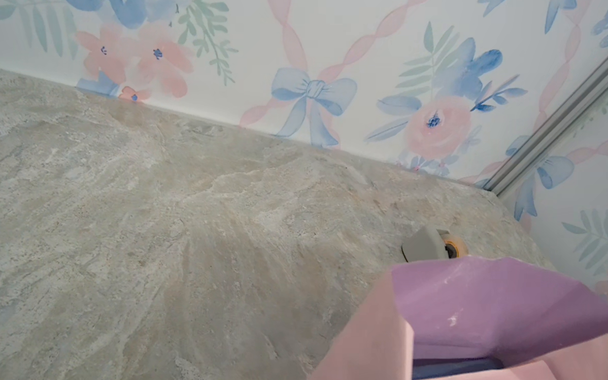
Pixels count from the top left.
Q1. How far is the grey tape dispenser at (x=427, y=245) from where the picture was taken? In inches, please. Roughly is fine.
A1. 18

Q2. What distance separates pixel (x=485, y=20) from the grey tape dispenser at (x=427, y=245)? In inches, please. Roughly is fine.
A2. 14

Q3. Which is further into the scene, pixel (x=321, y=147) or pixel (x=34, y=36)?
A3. pixel (x=321, y=147)

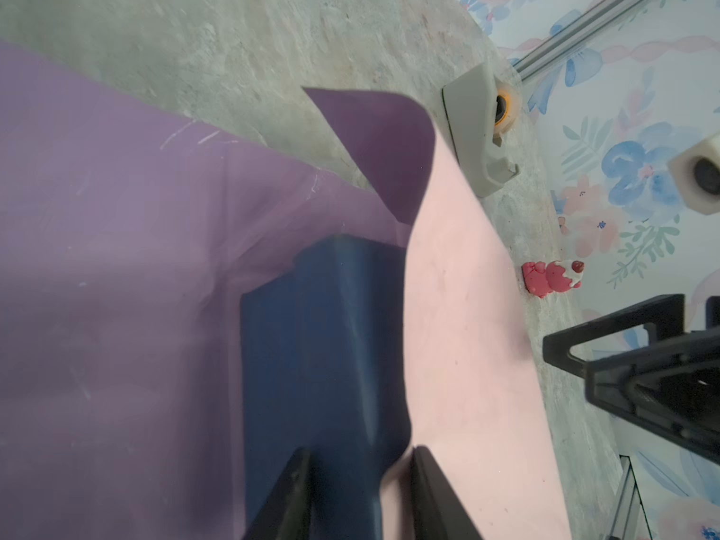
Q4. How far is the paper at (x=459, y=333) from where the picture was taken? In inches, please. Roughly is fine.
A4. 5

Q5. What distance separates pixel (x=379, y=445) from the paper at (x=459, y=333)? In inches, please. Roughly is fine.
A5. 2

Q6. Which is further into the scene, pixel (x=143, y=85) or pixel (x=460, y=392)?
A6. pixel (x=143, y=85)

